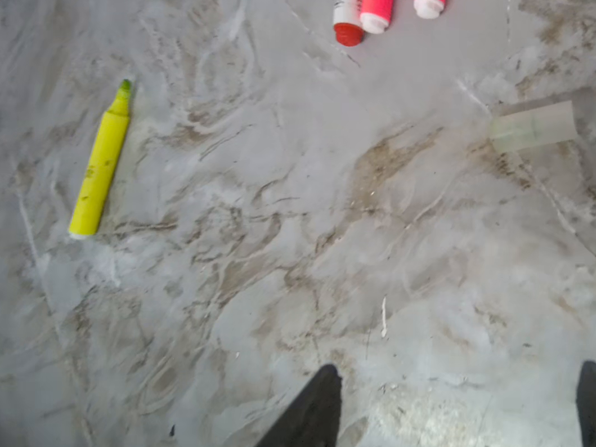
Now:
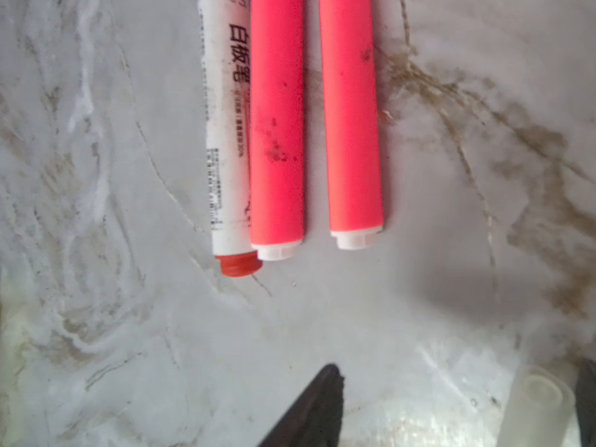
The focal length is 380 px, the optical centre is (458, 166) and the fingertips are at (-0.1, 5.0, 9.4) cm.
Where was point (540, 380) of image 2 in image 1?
[529, 85]
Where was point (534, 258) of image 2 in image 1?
[533, 15]
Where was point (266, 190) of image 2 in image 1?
out of view
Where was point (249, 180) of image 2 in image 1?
out of view
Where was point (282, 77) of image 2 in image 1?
out of view
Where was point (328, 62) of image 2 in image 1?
out of view
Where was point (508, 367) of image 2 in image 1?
[511, 81]
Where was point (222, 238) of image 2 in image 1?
[341, 12]
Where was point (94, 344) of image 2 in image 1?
[212, 126]
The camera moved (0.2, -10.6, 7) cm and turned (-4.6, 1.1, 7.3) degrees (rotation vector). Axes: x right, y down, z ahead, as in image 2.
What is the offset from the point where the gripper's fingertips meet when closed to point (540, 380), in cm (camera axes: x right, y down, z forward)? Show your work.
Match in image 1: (529, 85)
Lens distortion: small
Corrected for the turn = (529, 85) rotated by (4.6, -1.1, -7.3) degrees = (510, 45)
Parallax in y = 45 - 380 = -335 px
Pixels from centre = 45 - 166 = -121 px
Depth = (focal length × move down - pixels from centre × move ahead) / parallax = (380 × (-10.6) - (-121) × 7) / (-335) = (-4028 - (-847)) / (-335) = -3181 / (-335) = 9.5 cm
Right of the camera ≈ 2.0 cm
Down from the camera ≈ 5.0 cm
From the fingertips = (right, down, depth) - fingertips = (2.0, 5.0, 9.5) - (-0.1, 5.0, 9.4) = (2.1, 0.0, 0.1) cm
Between the fingers? maybe
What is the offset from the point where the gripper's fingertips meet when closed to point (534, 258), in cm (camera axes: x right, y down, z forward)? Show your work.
Match in image 1: (533, 15)
Lens distortion: small, but non-square pixels can throw off triangulation
Estimated depth ≈ 10.1 cm
Right of the camera = (x - centre x) × depth / focal length = (534 - 458) × 10.1 / 380 = 2.0 cm
Down from the camera = (y - centre y) × depth / focal length = (258 - 166) × 10.1 / 380 = 2.4 cm
From the fingertips = (right, down, depth) - fingertips = (2.0, 2.4, 10.1) - (-0.1, 5.0, 9.4) = (2.1, -2.6, 0.7) cm
Between the fingers? no
